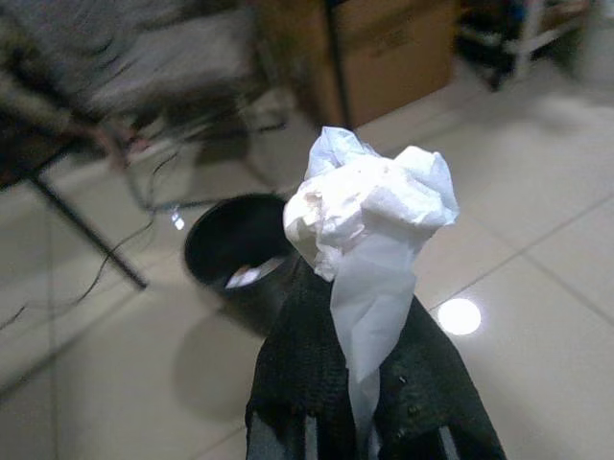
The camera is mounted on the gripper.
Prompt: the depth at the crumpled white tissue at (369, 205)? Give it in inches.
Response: 2.5in.

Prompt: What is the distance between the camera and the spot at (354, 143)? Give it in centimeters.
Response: 8.8cm.

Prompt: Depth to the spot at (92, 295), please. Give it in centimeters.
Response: 106.0cm.

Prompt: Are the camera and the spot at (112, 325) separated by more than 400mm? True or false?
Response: True.

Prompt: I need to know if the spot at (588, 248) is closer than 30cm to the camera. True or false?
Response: False.

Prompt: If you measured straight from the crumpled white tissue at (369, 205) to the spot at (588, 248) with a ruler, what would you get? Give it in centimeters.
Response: 100.0cm.

